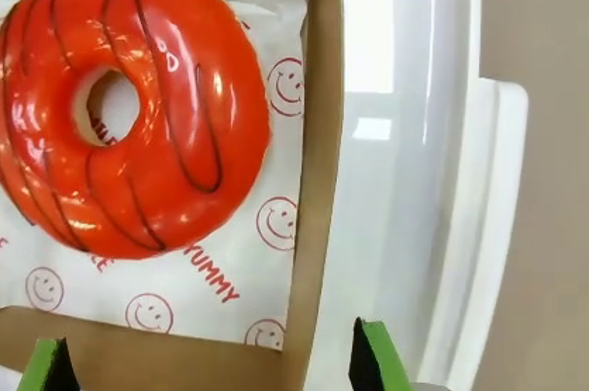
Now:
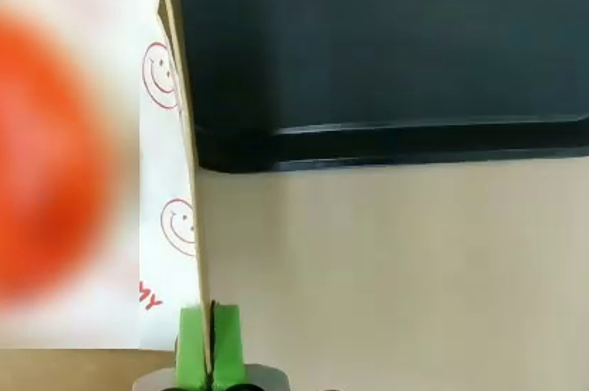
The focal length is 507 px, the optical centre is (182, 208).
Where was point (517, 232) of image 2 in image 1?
out of view
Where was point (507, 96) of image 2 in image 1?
out of view
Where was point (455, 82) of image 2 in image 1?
out of view
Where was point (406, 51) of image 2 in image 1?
out of view
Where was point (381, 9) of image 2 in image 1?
out of view
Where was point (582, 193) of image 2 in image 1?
out of view
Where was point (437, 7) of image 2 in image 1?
out of view
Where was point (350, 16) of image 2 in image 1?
out of view
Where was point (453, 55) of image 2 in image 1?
out of view
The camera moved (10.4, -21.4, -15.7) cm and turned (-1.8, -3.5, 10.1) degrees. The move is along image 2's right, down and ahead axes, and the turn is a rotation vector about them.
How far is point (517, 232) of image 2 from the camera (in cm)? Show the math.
Match in image 1: out of view, so can't triangulate
Depth ≈ 20.4 cm
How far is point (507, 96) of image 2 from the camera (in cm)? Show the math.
Match in image 1: out of view, so can't triangulate
Depth ≈ 18.6 cm
